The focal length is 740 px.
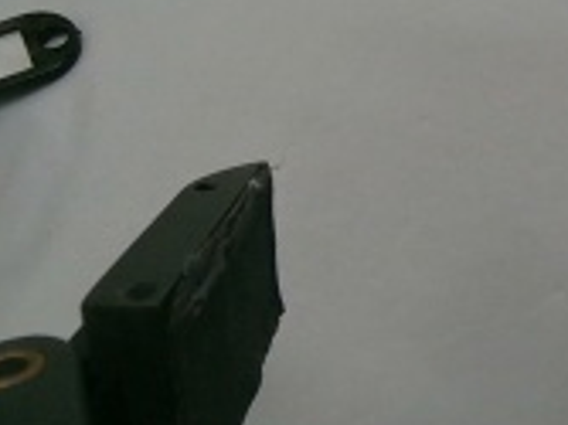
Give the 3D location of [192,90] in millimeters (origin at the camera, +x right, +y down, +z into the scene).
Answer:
(-20, -28, 173)

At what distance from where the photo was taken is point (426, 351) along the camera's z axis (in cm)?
12.8

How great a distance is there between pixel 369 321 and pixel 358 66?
2.36 inches

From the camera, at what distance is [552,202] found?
5.29 inches

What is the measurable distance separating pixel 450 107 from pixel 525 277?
0.042m

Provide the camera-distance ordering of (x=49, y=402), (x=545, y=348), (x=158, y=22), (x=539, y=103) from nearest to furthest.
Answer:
(x=49, y=402)
(x=545, y=348)
(x=539, y=103)
(x=158, y=22)

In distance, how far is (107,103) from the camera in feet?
0.583

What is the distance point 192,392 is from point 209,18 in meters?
0.128

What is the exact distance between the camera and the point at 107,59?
0.185m

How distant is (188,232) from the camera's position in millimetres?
80

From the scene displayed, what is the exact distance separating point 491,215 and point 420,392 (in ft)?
0.117

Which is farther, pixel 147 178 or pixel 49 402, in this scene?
pixel 147 178

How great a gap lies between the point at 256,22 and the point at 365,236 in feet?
0.214

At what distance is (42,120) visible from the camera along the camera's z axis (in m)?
0.180

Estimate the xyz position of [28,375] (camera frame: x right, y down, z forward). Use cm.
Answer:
(-2.1, 1.4, 7.0)

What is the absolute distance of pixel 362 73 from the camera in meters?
0.162

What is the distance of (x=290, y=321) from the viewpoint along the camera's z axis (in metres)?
0.138

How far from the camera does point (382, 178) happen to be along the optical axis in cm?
14.8

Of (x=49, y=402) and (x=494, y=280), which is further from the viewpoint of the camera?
(x=494, y=280)

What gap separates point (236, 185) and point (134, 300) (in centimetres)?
2.2

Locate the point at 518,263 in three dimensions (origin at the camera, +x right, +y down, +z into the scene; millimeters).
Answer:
(43, 9, 131)

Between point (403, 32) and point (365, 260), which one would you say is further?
point (403, 32)

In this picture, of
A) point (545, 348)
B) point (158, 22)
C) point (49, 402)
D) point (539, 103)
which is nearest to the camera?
point (49, 402)
